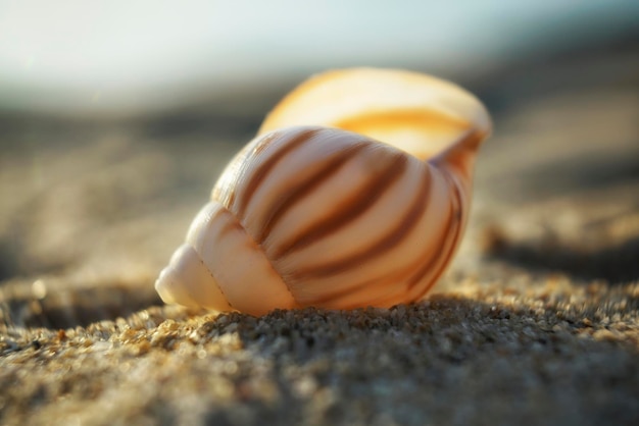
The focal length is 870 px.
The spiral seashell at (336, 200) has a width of 0.022 m.
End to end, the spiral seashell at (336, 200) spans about 0.035 m.
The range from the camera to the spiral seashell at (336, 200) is 0.081 m.
